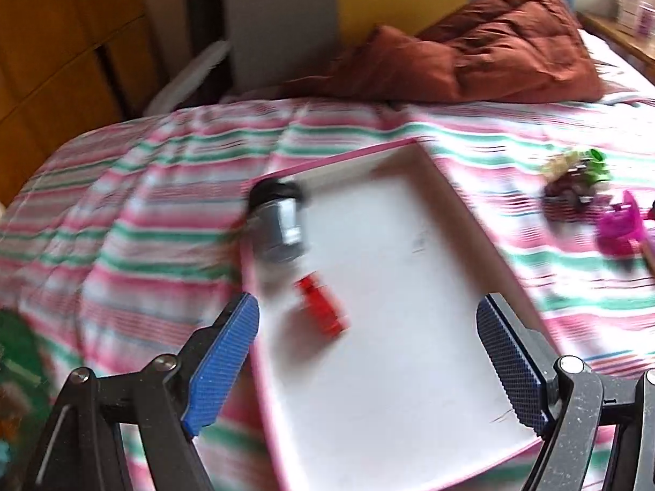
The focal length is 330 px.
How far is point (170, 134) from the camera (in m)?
0.468
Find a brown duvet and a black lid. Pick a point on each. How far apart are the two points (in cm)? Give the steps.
Brown duvet: pixel (513, 44), depth ≈ 44.8 cm
Black lid: pixel (269, 190), depth ≈ 27.1 cm
Offset in the image plane ≈ 40.4 cm
Depth offset = 44.8 − 27.1 = 17.7 cm
Distance = √(offset in the image plane² + depth offset²) = √(40.4² + 17.7²) = 44.1 cm
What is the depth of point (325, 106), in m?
0.466
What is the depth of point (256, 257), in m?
0.272
